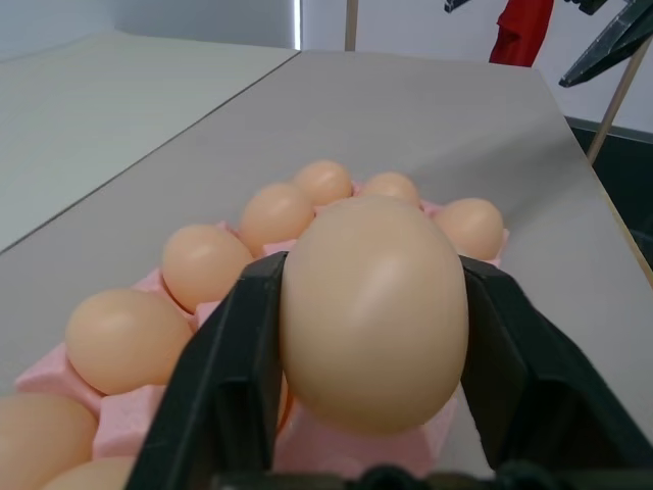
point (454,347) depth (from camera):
0.073m
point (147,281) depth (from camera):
0.168m
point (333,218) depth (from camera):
0.085m
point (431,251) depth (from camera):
0.076m
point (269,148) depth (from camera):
0.355m
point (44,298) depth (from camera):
0.204m
